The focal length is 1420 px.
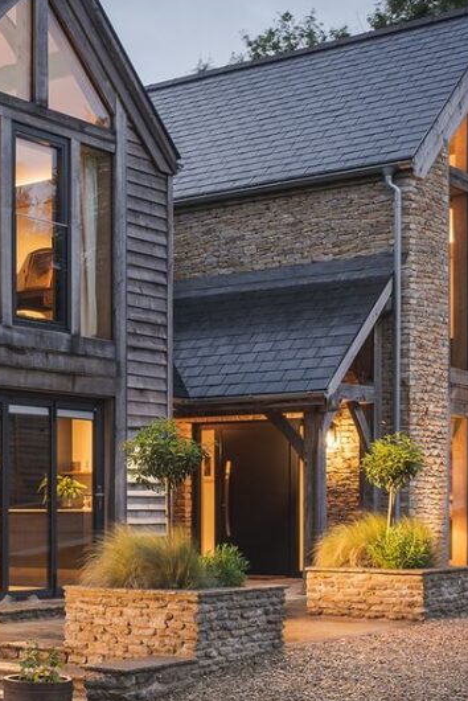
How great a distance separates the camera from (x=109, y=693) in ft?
33.0

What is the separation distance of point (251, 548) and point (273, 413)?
3512mm

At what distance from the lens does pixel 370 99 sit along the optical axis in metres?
21.3

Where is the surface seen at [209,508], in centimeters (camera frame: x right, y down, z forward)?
(-36, 228, 2052)

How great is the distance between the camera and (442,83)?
20.7 m

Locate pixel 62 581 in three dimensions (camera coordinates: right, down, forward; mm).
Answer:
(-1815, 2444, 15031)

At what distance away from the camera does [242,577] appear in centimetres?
1224

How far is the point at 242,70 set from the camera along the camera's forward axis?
2475cm

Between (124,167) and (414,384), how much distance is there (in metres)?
5.36

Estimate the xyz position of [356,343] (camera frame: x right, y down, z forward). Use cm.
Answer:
(152, -9, 1772)

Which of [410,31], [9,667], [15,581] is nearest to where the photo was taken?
[9,667]

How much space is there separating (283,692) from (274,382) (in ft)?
24.2

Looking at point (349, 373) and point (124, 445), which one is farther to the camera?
point (349, 373)

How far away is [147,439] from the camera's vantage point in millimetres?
13252

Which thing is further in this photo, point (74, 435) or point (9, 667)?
point (74, 435)

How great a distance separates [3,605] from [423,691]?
5.00 meters

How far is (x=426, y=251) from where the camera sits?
19.5 metres

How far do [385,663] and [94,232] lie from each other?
644cm

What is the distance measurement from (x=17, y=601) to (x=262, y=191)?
819 cm

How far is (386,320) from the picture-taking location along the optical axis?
19204 millimetres

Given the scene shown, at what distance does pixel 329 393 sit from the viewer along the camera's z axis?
55.2ft

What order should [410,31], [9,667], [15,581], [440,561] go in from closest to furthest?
[9,667] → [15,581] → [440,561] → [410,31]
